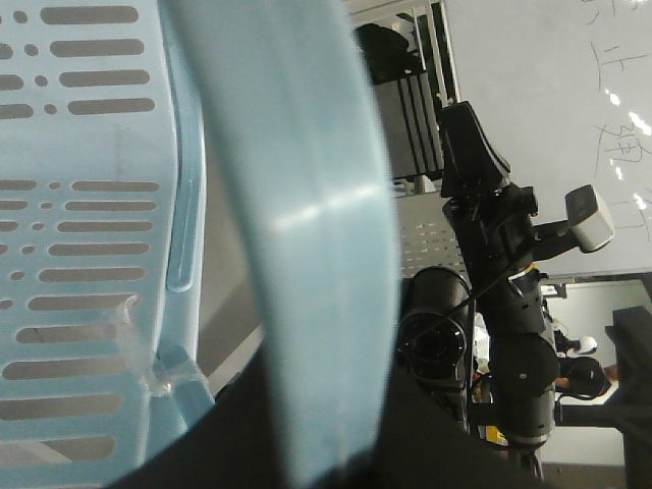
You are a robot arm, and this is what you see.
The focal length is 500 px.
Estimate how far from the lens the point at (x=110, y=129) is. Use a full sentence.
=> The range from the camera to the point at (x=110, y=129) is 29.9 cm.
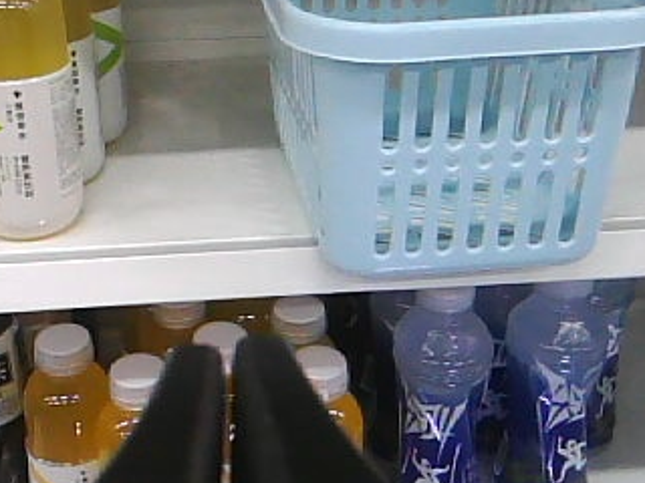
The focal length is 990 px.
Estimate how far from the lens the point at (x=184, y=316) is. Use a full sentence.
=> The range from the camera to the point at (x=184, y=316) is 72.7 cm.
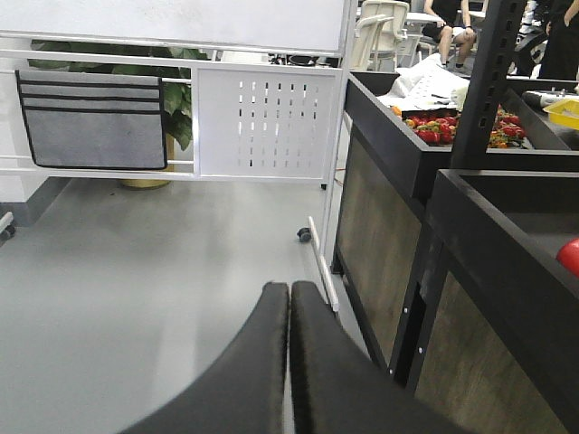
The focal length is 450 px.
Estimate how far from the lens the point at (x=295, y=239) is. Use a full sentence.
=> The range from the camera to the point at (x=295, y=239) is 198.5 cm.
